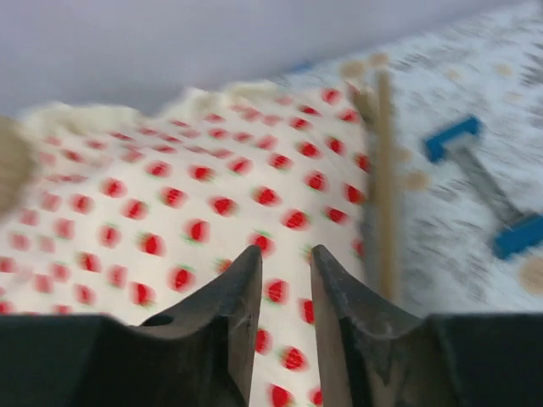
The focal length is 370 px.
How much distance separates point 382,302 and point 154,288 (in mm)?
236

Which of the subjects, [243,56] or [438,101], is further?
[243,56]

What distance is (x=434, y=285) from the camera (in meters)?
0.378

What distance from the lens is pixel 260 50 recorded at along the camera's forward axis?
21.27 inches

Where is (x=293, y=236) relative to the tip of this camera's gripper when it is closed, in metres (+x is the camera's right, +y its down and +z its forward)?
(0.011, 0.004, 0.117)

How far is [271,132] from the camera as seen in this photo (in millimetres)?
320

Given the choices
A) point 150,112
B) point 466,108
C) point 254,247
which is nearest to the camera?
point 254,247

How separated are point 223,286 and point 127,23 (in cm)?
49.7

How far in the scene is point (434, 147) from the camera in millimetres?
407

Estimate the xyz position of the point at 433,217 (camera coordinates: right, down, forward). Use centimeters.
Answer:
(18.3, 1.6, 40.6)

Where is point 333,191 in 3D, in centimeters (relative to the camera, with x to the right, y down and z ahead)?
(4.9, -1.0, 28.5)

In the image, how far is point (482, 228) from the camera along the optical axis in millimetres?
382

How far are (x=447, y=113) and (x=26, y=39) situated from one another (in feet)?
1.828

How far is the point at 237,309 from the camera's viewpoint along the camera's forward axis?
3.24 inches

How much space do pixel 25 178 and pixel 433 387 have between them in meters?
0.590

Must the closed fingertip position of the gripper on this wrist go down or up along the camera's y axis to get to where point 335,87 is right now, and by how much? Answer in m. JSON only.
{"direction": "up", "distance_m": 0.129}

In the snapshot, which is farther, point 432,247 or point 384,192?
point 432,247

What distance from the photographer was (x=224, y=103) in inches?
15.23

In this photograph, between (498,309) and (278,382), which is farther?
(498,309)

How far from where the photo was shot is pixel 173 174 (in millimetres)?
308

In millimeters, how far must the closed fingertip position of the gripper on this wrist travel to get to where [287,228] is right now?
120

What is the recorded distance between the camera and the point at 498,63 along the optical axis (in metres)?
0.451

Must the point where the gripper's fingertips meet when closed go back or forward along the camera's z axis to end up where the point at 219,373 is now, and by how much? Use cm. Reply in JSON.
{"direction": "back", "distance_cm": 9.1}

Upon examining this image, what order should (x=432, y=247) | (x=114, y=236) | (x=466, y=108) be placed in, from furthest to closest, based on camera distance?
(x=466, y=108) → (x=432, y=247) → (x=114, y=236)

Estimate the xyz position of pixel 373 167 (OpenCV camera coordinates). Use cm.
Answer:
(8.8, -3.1, 31.3)

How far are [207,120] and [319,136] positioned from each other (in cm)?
13.2

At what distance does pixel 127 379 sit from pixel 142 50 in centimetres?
57.0
